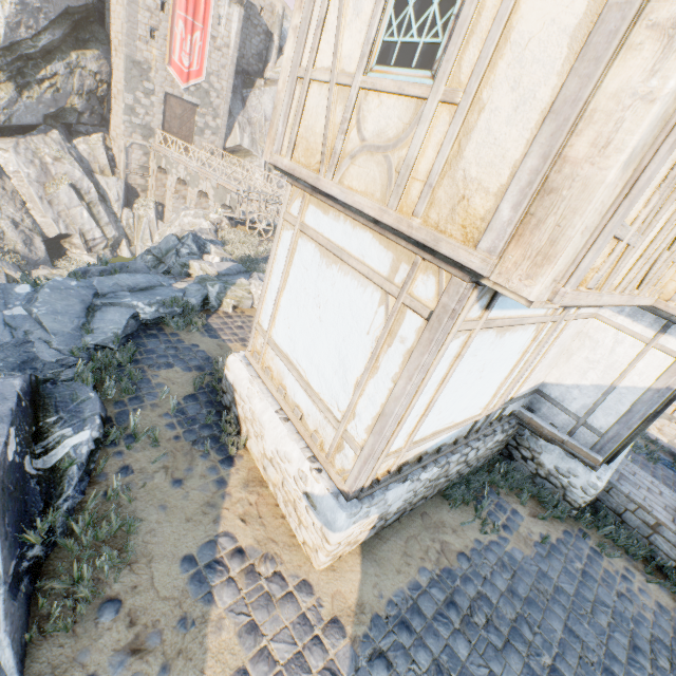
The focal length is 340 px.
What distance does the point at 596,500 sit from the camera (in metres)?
6.88

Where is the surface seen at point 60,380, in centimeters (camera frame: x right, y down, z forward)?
(-419, 65, 511)

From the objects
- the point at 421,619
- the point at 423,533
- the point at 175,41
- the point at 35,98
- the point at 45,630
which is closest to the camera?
the point at 45,630

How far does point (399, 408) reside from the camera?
3.35 m

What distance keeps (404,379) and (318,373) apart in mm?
1405

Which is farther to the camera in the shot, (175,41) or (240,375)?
(175,41)

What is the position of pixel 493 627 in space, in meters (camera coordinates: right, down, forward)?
(1.99, 3.71, 4.32)

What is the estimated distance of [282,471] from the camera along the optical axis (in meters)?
4.64

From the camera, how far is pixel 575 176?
2.00 m

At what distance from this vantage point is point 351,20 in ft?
10.7

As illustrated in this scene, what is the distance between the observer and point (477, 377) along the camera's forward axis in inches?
168

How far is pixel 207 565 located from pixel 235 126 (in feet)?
127

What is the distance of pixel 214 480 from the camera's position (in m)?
4.79

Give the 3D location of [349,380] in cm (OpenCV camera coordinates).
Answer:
(13, 50, 391)

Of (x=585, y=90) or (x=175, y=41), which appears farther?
(x=175, y=41)

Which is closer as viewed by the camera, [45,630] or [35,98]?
[45,630]

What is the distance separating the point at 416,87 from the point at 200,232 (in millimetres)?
11433

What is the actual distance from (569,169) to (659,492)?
8268 millimetres

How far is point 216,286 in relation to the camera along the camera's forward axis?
8797mm

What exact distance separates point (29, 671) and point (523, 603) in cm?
559

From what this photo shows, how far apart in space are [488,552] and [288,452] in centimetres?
357

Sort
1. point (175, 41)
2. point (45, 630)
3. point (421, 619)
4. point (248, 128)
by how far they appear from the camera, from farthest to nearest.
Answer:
point (248, 128) > point (175, 41) > point (421, 619) > point (45, 630)

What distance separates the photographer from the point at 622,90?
1.82 metres
